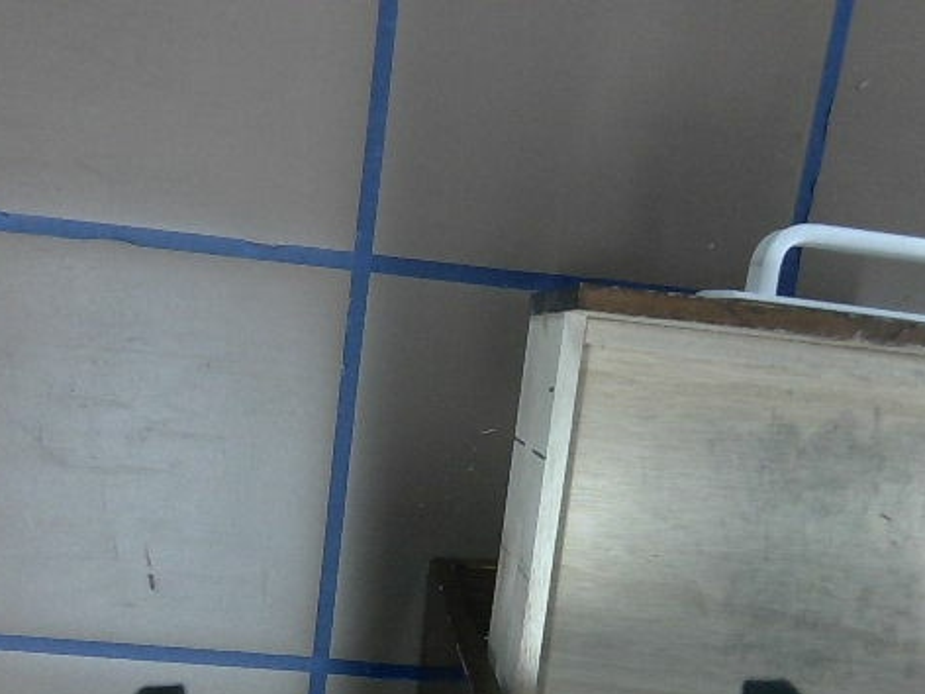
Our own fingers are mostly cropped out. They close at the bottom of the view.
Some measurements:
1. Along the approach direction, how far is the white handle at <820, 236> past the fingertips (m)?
That'd be 0.225 metres.
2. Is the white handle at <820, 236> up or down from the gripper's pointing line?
Move up.
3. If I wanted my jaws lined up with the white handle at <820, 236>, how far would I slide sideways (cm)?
Just about 14.9 centimetres to the right.
